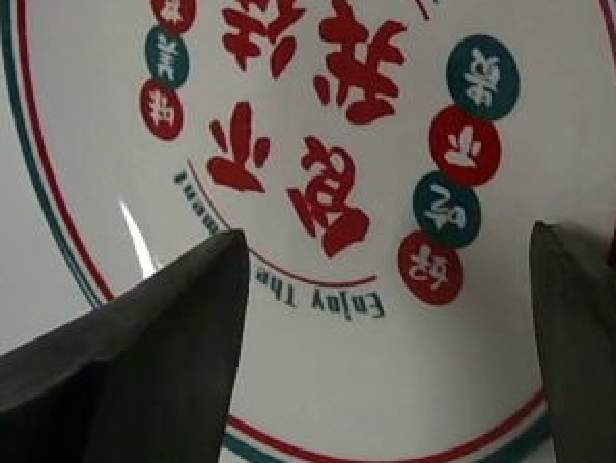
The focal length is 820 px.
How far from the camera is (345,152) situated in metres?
0.177

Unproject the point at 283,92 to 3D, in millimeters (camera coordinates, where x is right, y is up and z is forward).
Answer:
(-5, 31, 185)

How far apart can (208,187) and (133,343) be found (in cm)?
11.9

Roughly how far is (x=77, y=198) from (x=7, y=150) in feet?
0.293

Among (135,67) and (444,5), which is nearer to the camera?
(444,5)

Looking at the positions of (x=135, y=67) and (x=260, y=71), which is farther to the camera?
(x=135, y=67)

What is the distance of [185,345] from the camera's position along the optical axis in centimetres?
11.5

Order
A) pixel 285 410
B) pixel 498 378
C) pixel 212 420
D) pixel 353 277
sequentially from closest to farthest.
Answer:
pixel 212 420, pixel 498 378, pixel 353 277, pixel 285 410

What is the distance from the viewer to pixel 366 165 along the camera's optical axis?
0.173m

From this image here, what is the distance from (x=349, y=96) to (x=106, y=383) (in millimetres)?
98

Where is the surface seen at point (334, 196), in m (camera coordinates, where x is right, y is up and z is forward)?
(0.006, 0.008, 0.183)

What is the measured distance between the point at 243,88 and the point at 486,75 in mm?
69

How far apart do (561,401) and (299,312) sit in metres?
0.090

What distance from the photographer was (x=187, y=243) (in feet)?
0.738

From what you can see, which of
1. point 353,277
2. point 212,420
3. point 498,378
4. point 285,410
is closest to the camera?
point 212,420

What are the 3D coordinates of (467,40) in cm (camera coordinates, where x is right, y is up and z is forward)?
(2.9, 3.5, 14.5)

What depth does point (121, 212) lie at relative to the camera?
24.0 centimetres

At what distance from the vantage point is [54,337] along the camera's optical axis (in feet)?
0.337

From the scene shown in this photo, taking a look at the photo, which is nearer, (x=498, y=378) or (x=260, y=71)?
(x=498, y=378)

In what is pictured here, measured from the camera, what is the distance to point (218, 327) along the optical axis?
0.131 m

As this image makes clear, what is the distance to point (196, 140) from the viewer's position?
21.2cm

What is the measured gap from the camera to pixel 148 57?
21.5 centimetres

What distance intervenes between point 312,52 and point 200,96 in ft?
0.137
